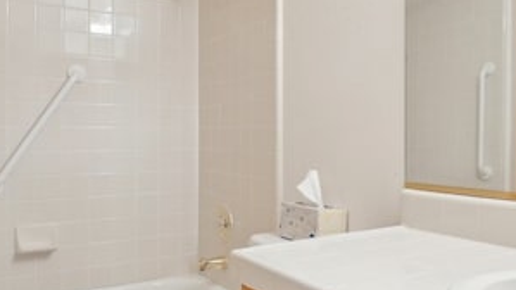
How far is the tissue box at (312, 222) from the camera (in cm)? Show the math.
Endpoints: (279, 220), (347, 220)
Physical span ~ 21.8 cm
Span in the image = 347 - 279 = 68 px
Focal length ~ 490 px
Distance from the camera = focal length * physical span / span in the image = 490 * 21.8 / 68 = 157.1 cm
